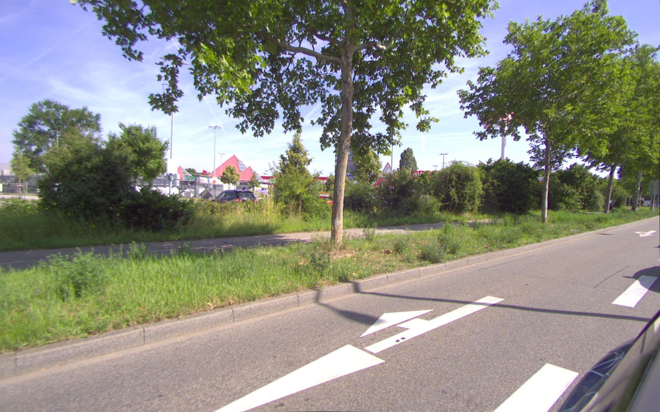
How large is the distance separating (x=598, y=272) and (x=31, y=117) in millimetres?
104809

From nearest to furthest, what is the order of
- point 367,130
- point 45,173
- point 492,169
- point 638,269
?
point 638,269
point 367,130
point 45,173
point 492,169

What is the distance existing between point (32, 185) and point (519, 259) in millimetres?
15246

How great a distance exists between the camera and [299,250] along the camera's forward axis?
7759mm

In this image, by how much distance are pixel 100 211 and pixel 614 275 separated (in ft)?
47.6

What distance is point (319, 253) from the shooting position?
705cm

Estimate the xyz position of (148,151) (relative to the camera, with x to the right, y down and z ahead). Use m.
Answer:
(-15.84, -4.39, 30.50)

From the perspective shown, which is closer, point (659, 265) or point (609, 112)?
point (659, 265)

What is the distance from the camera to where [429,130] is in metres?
10.2

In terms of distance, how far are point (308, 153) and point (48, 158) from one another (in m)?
17.2

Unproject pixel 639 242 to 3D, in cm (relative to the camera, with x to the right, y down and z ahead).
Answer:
(1131, 142, 1229)

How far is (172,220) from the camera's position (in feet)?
42.4

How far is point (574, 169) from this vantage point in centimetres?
4679

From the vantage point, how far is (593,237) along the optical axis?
14.4m

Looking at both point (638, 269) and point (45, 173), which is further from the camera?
point (45, 173)

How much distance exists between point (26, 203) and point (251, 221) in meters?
8.81

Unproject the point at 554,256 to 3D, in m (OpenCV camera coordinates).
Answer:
(6.27, 1.44, 9.33)

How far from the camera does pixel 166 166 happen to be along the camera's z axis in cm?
2965

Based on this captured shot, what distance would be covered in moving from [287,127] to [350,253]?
4368 millimetres

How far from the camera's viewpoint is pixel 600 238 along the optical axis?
13.9 m

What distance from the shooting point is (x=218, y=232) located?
41.1ft

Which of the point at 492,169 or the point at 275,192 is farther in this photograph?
the point at 492,169

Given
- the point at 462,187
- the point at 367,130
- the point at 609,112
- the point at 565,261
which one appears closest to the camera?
the point at 565,261
